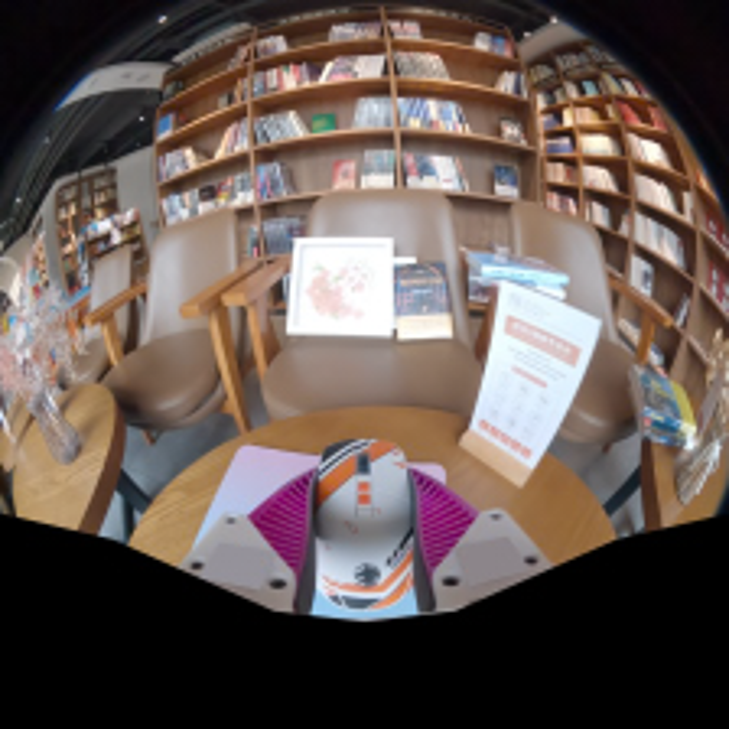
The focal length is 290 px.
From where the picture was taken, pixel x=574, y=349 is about 19.4cm away.
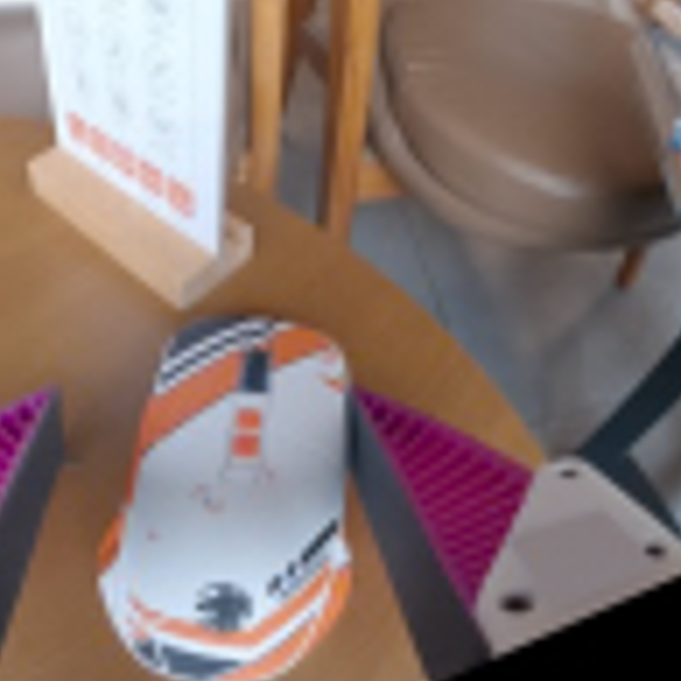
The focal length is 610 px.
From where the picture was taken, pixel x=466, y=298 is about 100.9cm away.
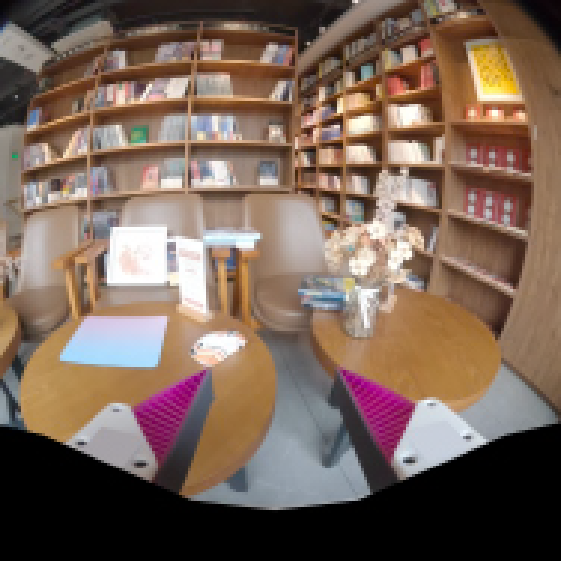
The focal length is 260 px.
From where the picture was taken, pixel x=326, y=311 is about 72.6cm away.
